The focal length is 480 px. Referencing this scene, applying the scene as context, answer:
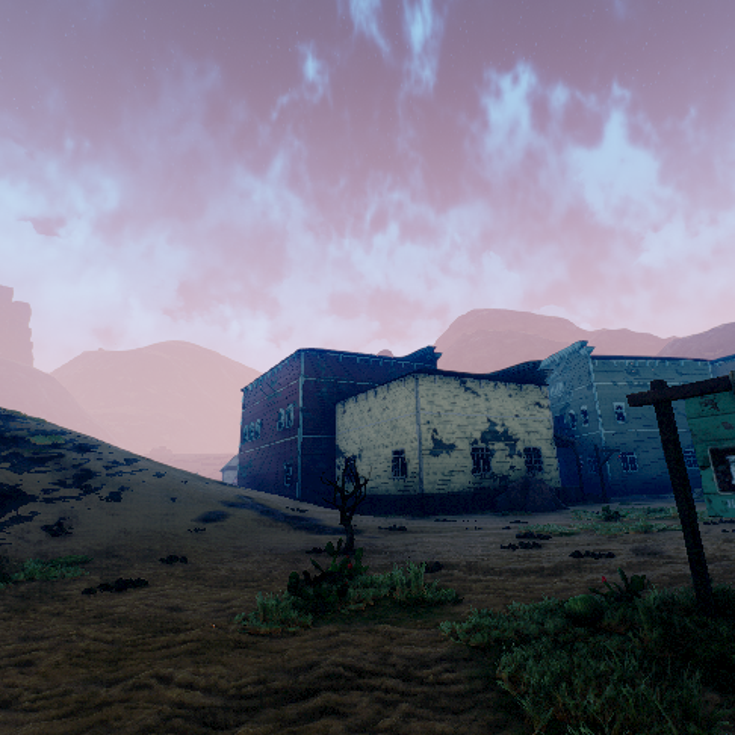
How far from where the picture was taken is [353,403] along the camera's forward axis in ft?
106

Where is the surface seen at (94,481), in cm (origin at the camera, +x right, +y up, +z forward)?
(-887, -368, 1714)

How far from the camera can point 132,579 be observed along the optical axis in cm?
863

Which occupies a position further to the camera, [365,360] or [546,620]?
[365,360]

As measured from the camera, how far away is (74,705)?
370cm

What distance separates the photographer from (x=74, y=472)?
689 inches

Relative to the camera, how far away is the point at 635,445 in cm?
3890

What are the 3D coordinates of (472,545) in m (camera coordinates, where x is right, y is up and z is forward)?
(2.42, -3.96, 11.13)

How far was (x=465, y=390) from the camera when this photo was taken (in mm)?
27127

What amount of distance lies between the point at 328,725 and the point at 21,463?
58.3ft

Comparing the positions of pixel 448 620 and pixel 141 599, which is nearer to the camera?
pixel 448 620

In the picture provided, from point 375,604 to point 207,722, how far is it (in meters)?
3.09

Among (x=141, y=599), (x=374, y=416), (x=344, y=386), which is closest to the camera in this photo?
(x=141, y=599)

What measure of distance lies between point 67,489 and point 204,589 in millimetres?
10756

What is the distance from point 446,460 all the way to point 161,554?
53.7 feet

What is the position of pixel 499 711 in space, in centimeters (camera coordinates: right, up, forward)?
(81, -204, 304)

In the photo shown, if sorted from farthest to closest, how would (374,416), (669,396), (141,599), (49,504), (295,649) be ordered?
(374,416) → (49,504) → (141,599) → (669,396) → (295,649)

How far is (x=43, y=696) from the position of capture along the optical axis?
153 inches

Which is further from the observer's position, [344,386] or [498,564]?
[344,386]

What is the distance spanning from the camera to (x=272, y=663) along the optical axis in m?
4.25

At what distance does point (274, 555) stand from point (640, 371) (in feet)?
129

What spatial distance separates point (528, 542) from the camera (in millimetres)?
10603

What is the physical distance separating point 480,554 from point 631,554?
274 centimetres
